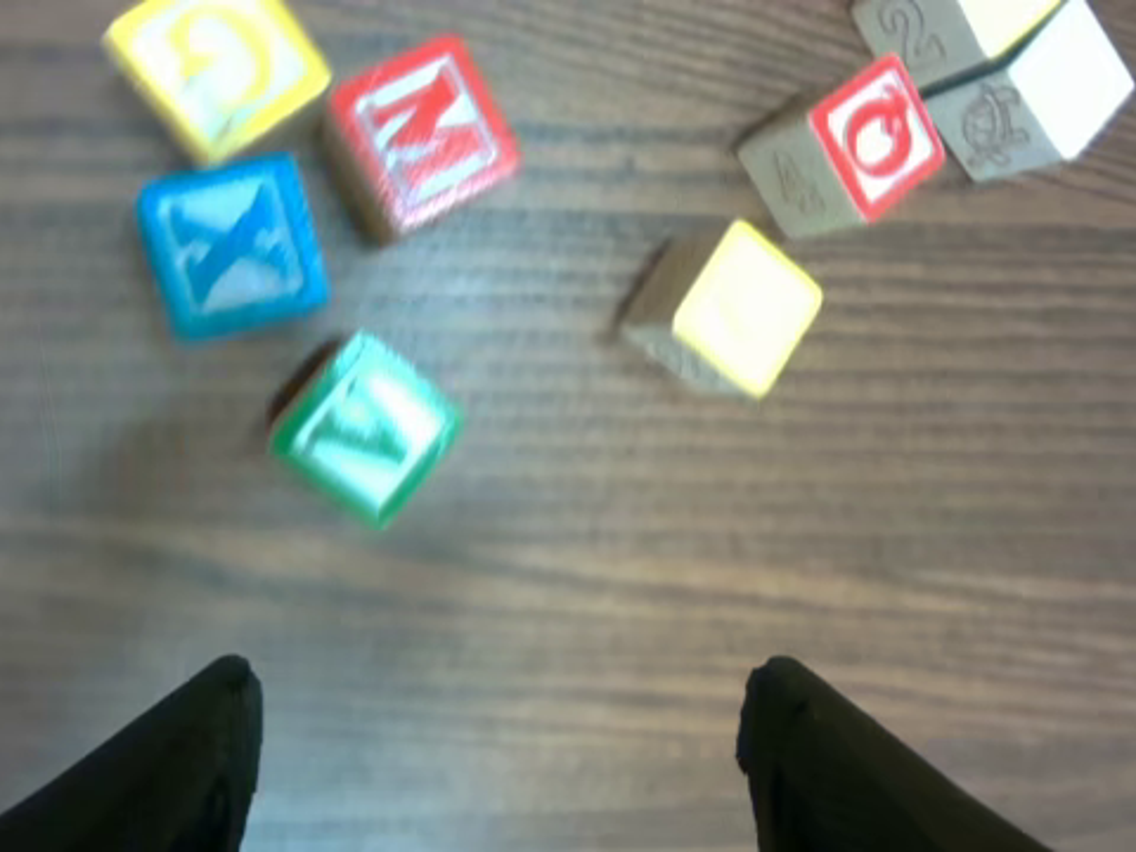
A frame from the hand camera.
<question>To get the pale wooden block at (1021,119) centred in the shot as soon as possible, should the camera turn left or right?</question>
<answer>right</answer>
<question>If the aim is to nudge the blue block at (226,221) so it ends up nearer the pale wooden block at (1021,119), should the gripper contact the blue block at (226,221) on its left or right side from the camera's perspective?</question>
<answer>left</answer>
